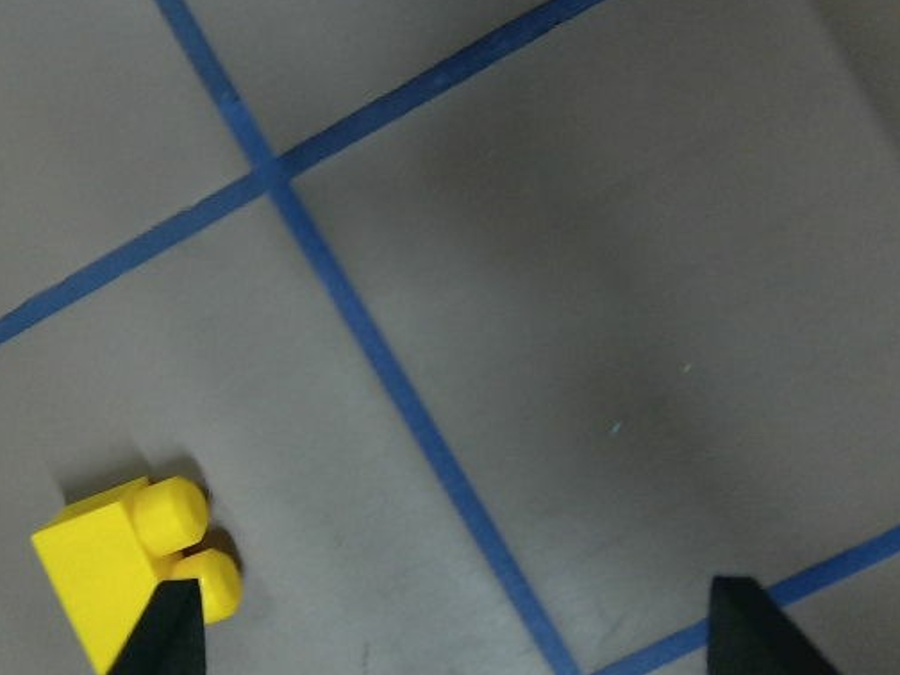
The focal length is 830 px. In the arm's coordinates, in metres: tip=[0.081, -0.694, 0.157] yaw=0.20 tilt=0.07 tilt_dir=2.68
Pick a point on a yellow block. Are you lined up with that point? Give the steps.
Yellow block: pixel (115, 543)
Going straight down, the gripper lands at: (453, 411)
Error right in the picture ≈ -0.124 m
Error up in the picture ≈ -0.042 m
Picture right, in the arm's axes = (cos(yaw), sin(yaw)) = (cos(0.20), sin(0.20)) = (0.980, 0.199)
Picture up, in the arm's axes = (-sin(yaw), cos(yaw)) = (-0.199, 0.980)
Move = error right × picture right + error up × picture up = -0.124 × (0.980, 0.199) + (-0.042) × (-0.199, 0.980) = (-0.113, -0.066) m
New position = tip + move = (0.081, -0.694) + (-0.113, -0.066) = (-0.032, -0.760) m
Length of the move = √((-0.113)² + (-0.066)²) = 0.131 m
Lined up (within 0.02 m)? 0.131 ≥ 0.02, so no
